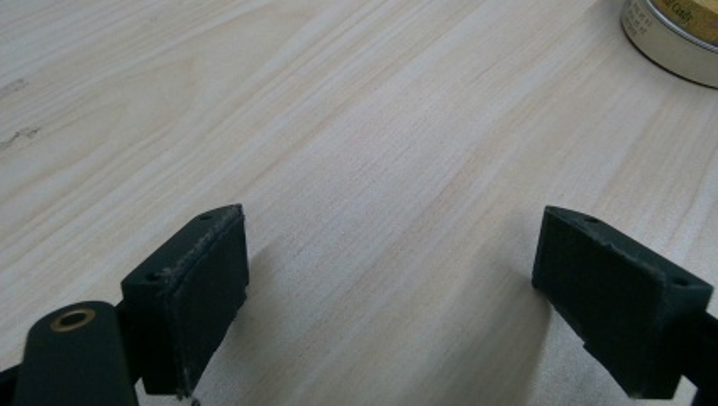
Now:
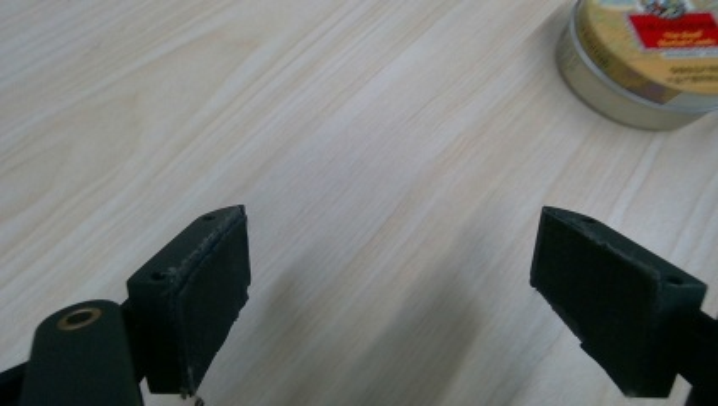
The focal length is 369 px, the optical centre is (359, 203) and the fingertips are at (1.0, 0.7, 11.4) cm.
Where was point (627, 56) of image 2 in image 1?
[715, 5]
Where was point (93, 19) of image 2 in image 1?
out of view
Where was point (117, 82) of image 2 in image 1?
[175, 47]
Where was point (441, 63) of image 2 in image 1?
[500, 31]
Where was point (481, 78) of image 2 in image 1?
[544, 44]
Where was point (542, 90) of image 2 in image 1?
[611, 55]
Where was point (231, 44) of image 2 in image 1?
[285, 15]
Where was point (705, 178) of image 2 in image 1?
out of view
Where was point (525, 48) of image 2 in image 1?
[587, 17]
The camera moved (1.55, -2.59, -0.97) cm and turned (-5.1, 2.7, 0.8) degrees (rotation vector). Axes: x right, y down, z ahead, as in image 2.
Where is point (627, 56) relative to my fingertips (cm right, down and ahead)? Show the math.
Match in image 1: (715, 5)
Lens distortion: small
With the camera's turn undone = (715, 5) rotated by (5.1, -2.7, -0.8) degrees = (697, -35)
Shift in y = -35 − 56 = -91 px
Pixels from centre = -35 − 203 = -238 px
Depth = (focal length × move down − pixels from centre × move ahead) / shift = (369 × (-2.59) − (-238) × (-0.97)) / (-91) = (-955.71 − 230.86) / (-91) = -1186.57 / (-91) = 13.0 cm
Right of the camera = (x − centre x) × depth / focal length = (627 − 359) × 13.0 / 369 = 9.4 cm
Down from the camera = (y − centre y) × depth / focal length = (56 − 203) × 13.0 / 369 = -5.2 cm
Offset = (right, down, depth) − fingertips = (9.4, -5.2, 13.0) − (1.0, 0.7, 11.4) = (8.4, -5.9, 1.6) cm
Is that point where the fingertips would close? no
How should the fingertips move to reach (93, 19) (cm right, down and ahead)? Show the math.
Match in image 1: out of view, so can't triangulate
Depth by eye ≈ 16.3 cm
Right of the camera ≈ -11.9 cm
Down from the camera ≈ -8.2 cm
Offset = (right, down, depth) − fingertips = (-11.9, -8.2, 16.3) − (1.0, 0.7, 11.4) = (-12.9, -8.9, 4.9) cm
Is that point where the fingertips would close? no
